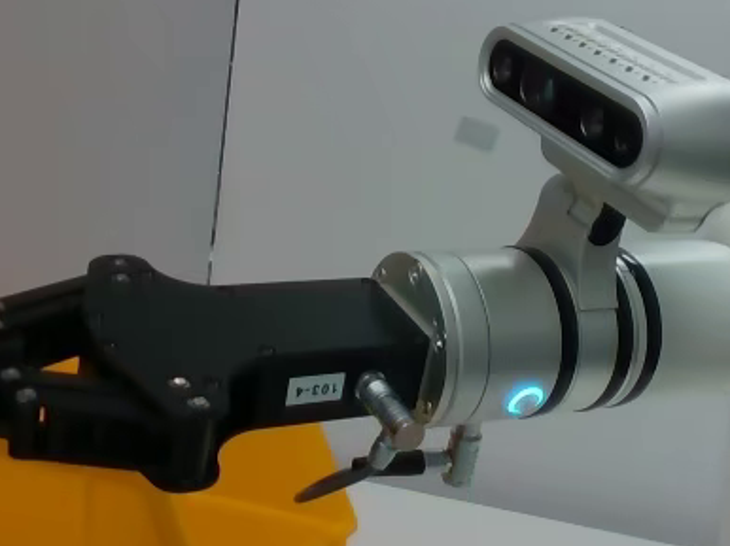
Q: farther from camera: the surface at (318,522) than the surface at (581,522)? Answer yes or no.
A: no
Q: So how far away from us is the surface at (328,189) in this picture (centimeters)? Round it.
A: 86 cm
Q: Could you estimate how far the surface at (479,172) is from the camera (centimeters)? Round it.
A: 83 cm
Q: Let me know whether the surface at (250,274) is farther from the camera than 200 cm. Answer yes or no.
A: no
Q: I want to know how far the surface at (224,528) is from the camera. Answer in centimeters. Round it.
A: 56 cm
